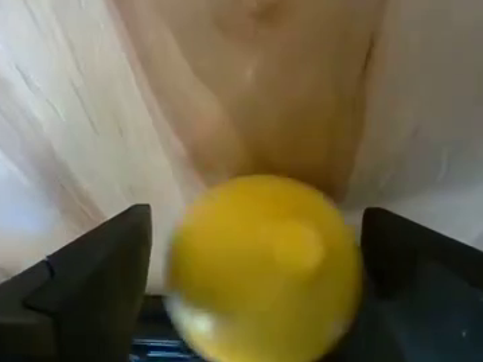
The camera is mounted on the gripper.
Question: What's the fingertip-to-target distance if the target is the yellow fruit at (x=264, y=265)?
A. 4.8 in
B. 1.9 in
C. 1.2 in
D. 3.1 in
Answer: C.

